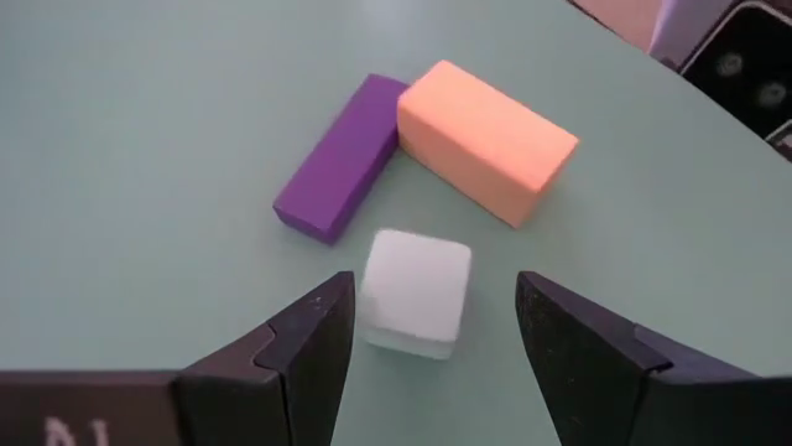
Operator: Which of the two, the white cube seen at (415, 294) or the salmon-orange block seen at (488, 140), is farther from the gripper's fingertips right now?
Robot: the salmon-orange block
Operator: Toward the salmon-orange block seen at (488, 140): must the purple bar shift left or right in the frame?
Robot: right
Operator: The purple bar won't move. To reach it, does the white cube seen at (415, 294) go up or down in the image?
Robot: up
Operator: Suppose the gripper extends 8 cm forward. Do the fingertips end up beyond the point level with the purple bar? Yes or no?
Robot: yes
